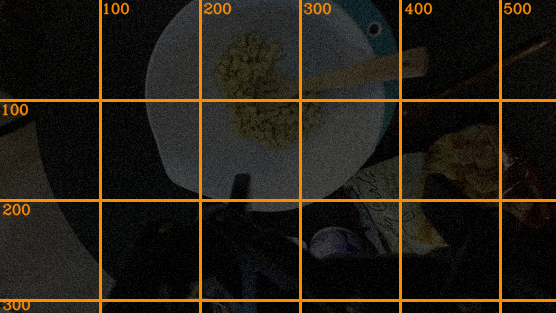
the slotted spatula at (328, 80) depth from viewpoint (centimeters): 38.0
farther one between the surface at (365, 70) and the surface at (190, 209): surface at (190, 209)
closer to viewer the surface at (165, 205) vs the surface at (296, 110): surface at (296, 110)
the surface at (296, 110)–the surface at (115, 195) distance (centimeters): 45.5
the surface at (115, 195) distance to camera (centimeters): 69.5
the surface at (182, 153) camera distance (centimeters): 44.8
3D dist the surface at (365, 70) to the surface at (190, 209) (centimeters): 49.2
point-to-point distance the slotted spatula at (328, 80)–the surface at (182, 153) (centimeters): 22.4
